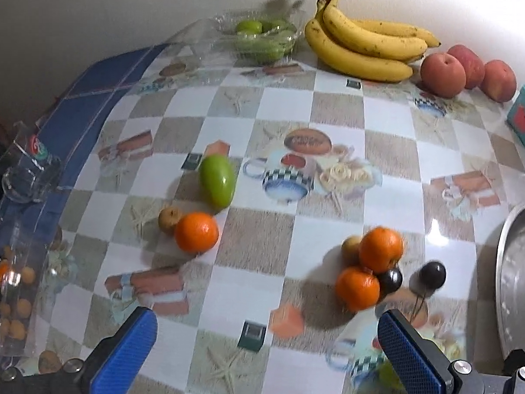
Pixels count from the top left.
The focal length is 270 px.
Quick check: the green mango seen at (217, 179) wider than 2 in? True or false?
false

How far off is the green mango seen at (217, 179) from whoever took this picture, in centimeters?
24.0 cm

